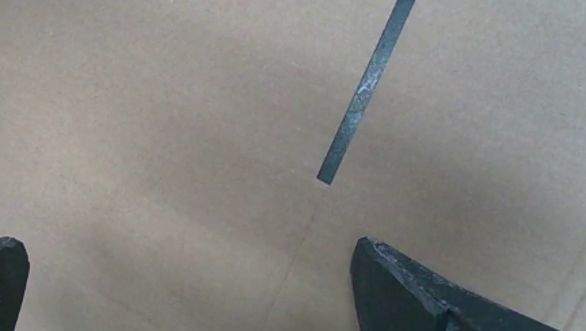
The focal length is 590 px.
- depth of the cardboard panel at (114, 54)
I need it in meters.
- The depth is 0.173 meters.
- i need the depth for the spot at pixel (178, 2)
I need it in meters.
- It's 0.169 meters away.
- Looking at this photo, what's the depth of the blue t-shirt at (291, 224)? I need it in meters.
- The camera can't see the blue t-shirt from here.
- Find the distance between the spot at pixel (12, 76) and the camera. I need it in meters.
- 0.181 meters from the camera.
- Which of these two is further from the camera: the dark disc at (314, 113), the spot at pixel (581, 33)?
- I can't see the dark disc here.
